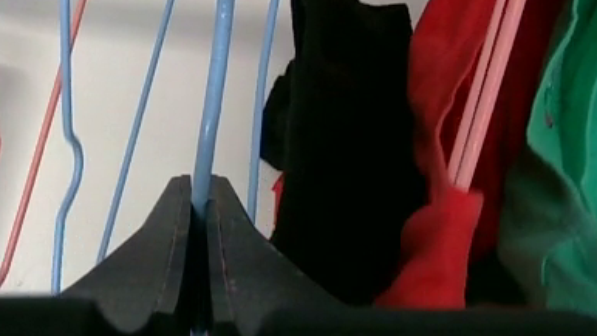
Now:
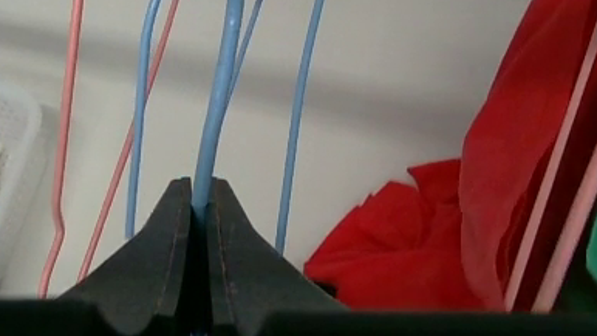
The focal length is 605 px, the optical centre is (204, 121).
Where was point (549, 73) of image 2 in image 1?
out of view
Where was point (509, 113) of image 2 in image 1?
[450, 7]
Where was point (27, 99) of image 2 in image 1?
out of view
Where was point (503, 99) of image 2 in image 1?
out of view
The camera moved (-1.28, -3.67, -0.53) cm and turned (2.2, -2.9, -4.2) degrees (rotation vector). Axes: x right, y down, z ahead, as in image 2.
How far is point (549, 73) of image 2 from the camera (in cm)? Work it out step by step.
Match in image 1: out of view, so can't triangulate
Depth by eye ≈ 32.7 cm
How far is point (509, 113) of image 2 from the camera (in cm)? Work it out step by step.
Match in image 1: (450, 7)
Lens distortion: small
With the camera's turn undone = (450, 7) rotated by (-2.2, 2.9, 4.2) degrees = (492, 48)
Parallax in y = 48 - 113 = -65 px
Pixels from centre = 48 - 121 = -73 px
Depth = (focal length × move down - pixels from centre × move ahead) / parallax = (605 × (-3.67) - (-73) × (-0.53)) / (-65) = (-2220.35 - 38.69) / (-65) = -2259.04 / (-65) = 34.8 cm
